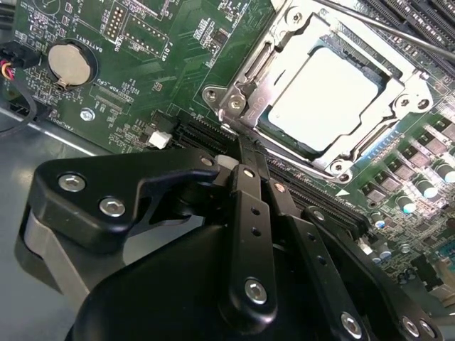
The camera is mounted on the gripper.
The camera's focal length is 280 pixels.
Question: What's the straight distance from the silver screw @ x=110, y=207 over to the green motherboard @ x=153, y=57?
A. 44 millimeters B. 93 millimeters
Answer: B

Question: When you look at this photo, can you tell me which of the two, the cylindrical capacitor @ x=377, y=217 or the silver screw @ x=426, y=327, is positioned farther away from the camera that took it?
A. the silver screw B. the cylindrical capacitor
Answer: B

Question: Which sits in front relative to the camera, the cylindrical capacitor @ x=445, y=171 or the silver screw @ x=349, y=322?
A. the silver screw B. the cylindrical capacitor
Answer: A

